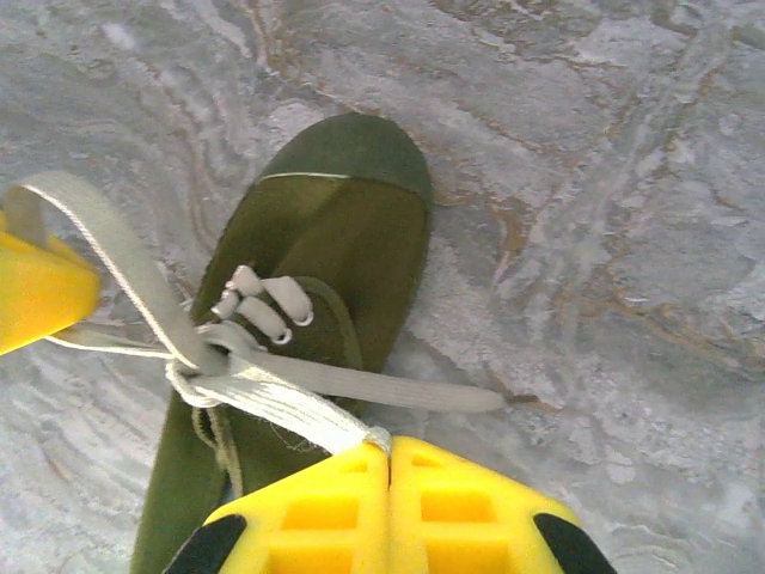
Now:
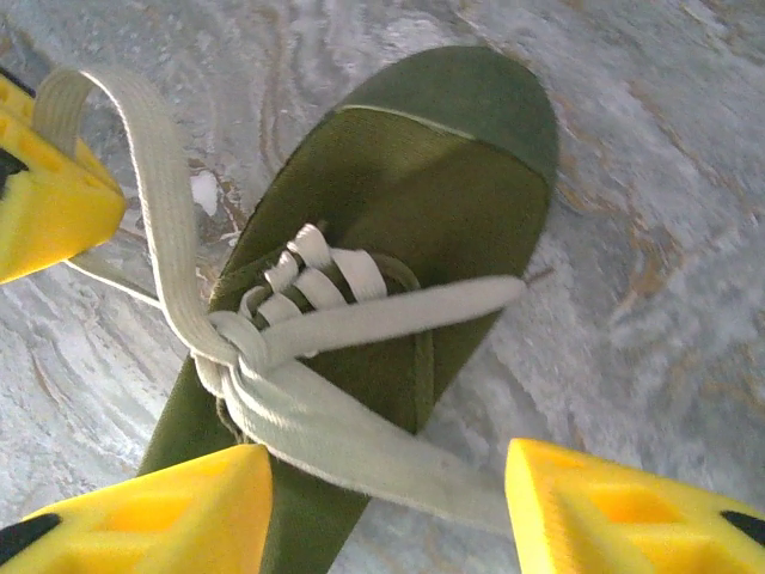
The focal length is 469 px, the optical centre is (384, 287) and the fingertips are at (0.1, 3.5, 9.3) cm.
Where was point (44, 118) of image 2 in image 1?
[10, 219]
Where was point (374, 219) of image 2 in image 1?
[294, 253]
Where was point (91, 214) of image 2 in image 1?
[70, 287]
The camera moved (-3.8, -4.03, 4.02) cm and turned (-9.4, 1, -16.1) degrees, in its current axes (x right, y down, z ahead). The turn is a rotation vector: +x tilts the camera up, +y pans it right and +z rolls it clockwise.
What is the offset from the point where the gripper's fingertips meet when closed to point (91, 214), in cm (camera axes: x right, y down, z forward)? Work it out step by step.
Match in image 1: (70, 287)
Lens distortion: small
Corrected for the turn = (70, 287) rotated by (9.4, -1, 16.1) degrees = (72, 117)
Parallax in y = 117 - 214 = -97 px
Pixels from centre = 117 - 287 = -170 px
Depth = (focal length * move down - pixels from centre * move ahead) / parallax = (469 * (-4.03) - (-170) * 4.02) / (-97) = (-1890.07 - (-683.4)) / (-97) = -1206.67 / (-97) = 12.4 cm
Right of the camera = (x - centre x) * depth / focal length = (91 - 384) * 12.4 / 469 = -7.7 cm
Down from the camera = (y - centre y) * depth / focal length = (214 - 287) * 12.4 / 469 = -1.9 cm
From the fingertips = (right, down, depth) - fingertips = (-7.7, -1.9, 12.4) - (0.1, 3.5, 9.3) = (-7.8, -5.4, 3.1) cm
Between the fingers? no
